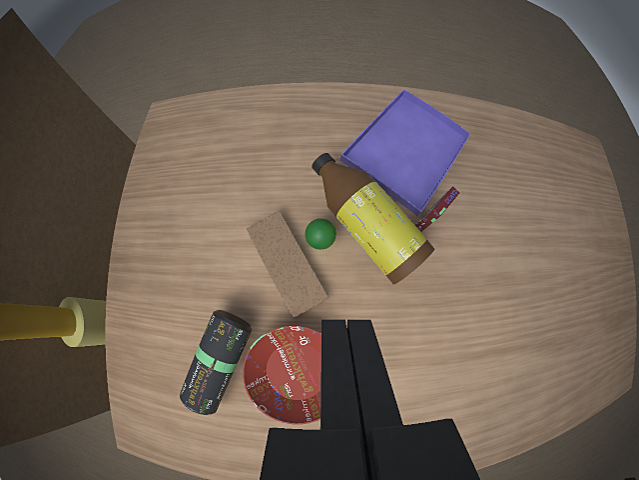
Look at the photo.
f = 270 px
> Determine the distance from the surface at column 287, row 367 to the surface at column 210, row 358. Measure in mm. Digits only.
97
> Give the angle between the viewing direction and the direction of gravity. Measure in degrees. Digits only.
14
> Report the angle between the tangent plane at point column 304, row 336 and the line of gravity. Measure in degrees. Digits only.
39
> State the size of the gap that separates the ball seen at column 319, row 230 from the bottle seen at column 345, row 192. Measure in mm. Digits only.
9
